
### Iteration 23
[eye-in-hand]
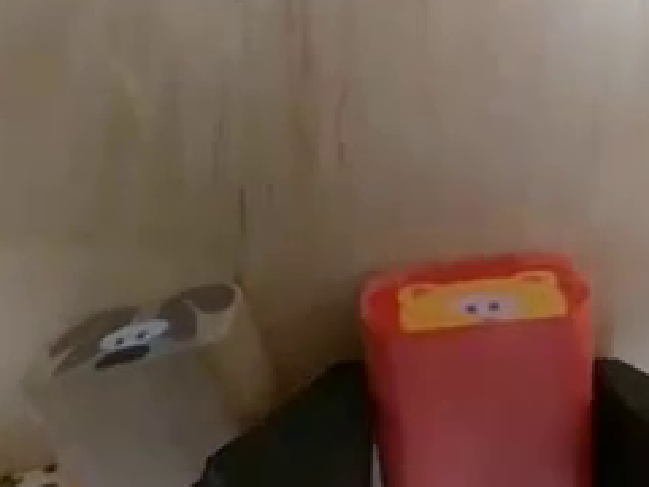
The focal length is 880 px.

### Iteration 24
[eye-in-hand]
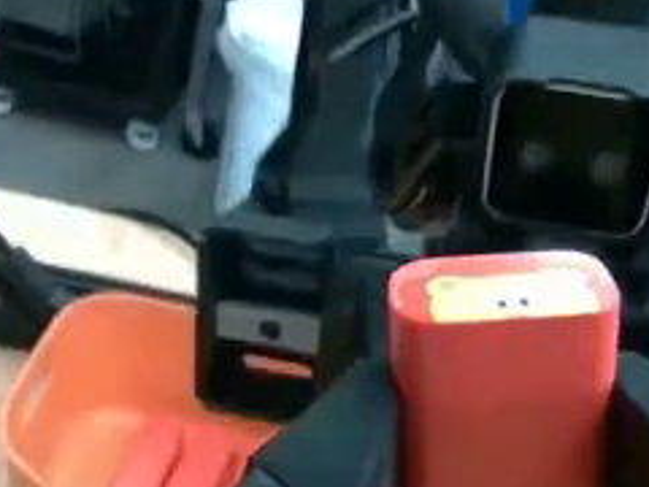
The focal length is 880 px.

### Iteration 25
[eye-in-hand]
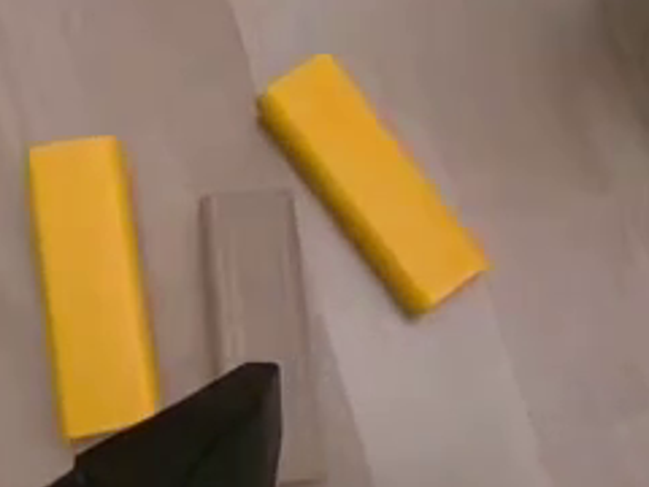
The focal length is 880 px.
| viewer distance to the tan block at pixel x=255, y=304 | 9 in |
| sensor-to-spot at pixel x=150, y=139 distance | 10 in |
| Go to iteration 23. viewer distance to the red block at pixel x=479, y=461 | 4 in |
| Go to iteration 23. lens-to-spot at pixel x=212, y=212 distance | 4 in |
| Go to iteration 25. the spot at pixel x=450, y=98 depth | 10 in |
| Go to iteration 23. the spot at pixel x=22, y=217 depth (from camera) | 4 in |
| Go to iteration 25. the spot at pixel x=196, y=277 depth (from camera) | 9 in |
